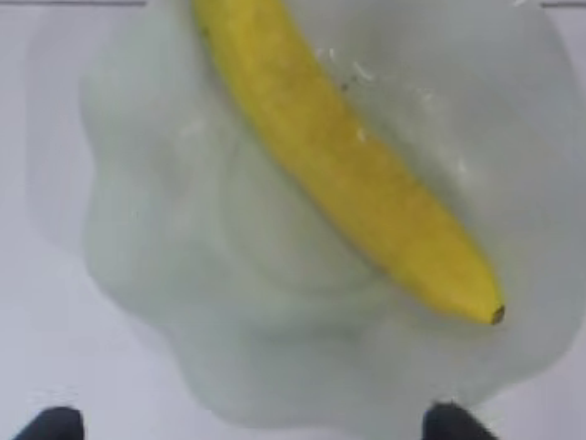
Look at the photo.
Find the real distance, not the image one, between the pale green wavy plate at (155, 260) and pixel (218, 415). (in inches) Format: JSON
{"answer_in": 2.8}
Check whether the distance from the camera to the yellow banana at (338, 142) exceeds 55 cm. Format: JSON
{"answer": false}
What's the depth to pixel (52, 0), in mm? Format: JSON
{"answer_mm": 356}
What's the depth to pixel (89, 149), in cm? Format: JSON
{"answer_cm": 34.8}
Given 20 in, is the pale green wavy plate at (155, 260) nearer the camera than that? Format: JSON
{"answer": true}
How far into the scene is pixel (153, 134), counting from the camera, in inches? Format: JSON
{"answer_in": 13.5}
